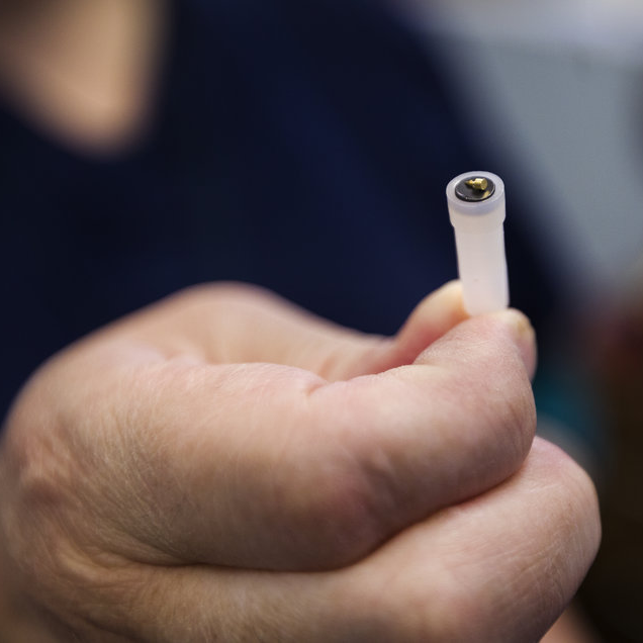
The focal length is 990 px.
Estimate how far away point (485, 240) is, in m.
0.156
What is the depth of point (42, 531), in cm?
15.0
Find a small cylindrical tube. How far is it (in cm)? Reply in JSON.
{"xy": [479, 240], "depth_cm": 15.6}
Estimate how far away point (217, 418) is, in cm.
13.4
